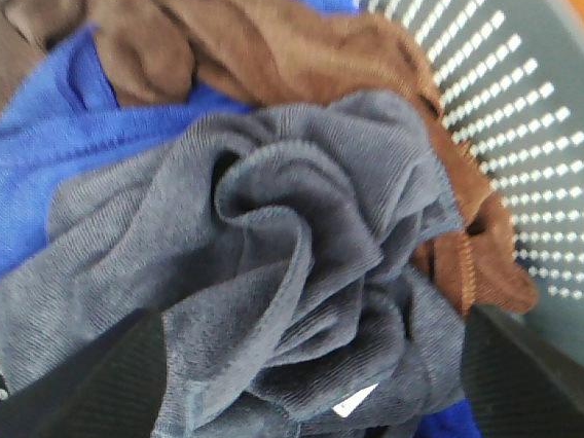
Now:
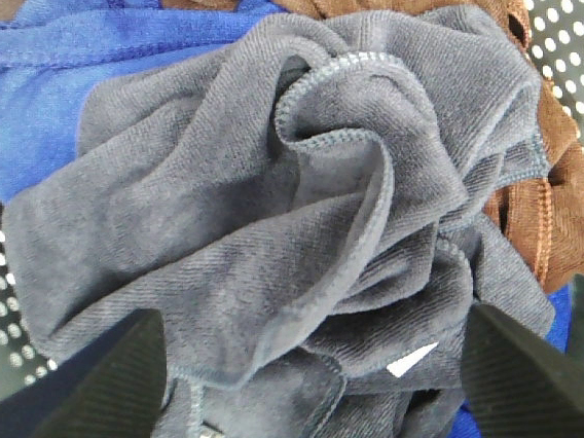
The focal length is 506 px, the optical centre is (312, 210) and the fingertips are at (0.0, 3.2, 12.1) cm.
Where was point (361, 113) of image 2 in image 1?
[285, 191]
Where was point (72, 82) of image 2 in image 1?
[44, 178]
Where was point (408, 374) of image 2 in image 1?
[355, 414]
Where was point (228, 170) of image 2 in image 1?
[178, 245]
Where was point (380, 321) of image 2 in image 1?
[321, 369]
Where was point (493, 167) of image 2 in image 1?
[411, 225]
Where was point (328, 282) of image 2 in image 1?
[247, 343]
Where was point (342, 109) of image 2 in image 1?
[269, 189]
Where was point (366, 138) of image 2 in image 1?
[288, 214]
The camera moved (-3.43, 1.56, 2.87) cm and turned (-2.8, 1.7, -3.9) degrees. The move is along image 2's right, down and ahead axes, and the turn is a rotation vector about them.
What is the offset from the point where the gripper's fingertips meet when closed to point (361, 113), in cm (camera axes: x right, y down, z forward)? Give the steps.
Same point in image 1: (285, 191)
Lens distortion: small
With the camera's turn undone = (285, 191) rotated by (2.8, -1.7, 3.9) degrees = (272, 164)
Shift in x = 272 - 361 = -89 px
Pixels from centre = 272 - 312 = -40 px
Depth = (focal length × move right - pixels from centre × move ahead) / shift = (506 × (-3.43) - (-40) × 2.87) / (-89) = (-1735.58 - (-114.8)) / (-89) = -1620.78 / (-89) = 18.2 cm
Right of the camera = (x - centre x) × depth / focal length = (361 - 312) × 18.2 / 506 = 1.8 cm
Down from the camera = (y - centre y) × depth / focal length = (113 - 210) × 18.2 / 506 = -3.5 cm
Offset = (right, down, depth) - fingertips = (1.8, -3.5, 18.2) - (0.0, 3.2, 12.1) = (1.8, -6.7, 6.1) cm
Between the fingers? no
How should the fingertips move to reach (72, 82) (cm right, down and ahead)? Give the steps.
Same point in image 1: (44, 178)
Lens distortion: small
With the camera's turn undone = (44, 178) rotated by (2.8, -1.7, 3.9) degrees = (27, 133)
Shift in y = 133 - 82 = 51 px
Pixels from centre = 133 - 210 = -77 px
Depth = (focal length × move down - pixels from centre × move ahead) / shift = (506 × 1.56 - (-77) × 2.87) / 51 = (789.36 - (-220.99)) / 51 = 1010.35 / 51 = 19.8 cm
Right of the camera = (x - centre x) × depth / focal length = (72 - 312) × 19.8 / 506 = -9.4 cm
Down from the camera = (y - centre y) × depth / focal length = (82 - 210) × 19.8 / 506 = -5.0 cm
Offset = (right, down, depth) - fingertips = (-9.4, -5.0, 19.8) - (0.0, 3.2, 12.1) = (-9.4, -8.2, 7.7) cm
Between the fingers? no
